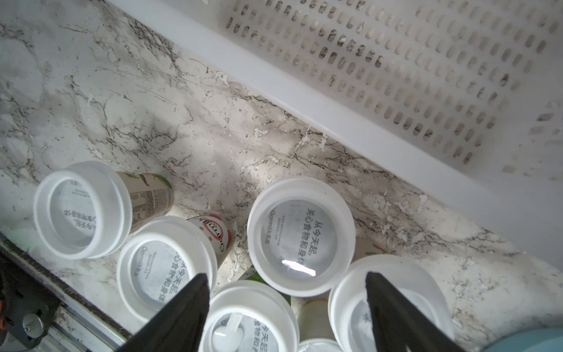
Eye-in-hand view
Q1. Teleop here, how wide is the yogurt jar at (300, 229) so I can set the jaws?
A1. 2.6 inches

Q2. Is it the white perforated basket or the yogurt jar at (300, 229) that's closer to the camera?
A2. the yogurt jar

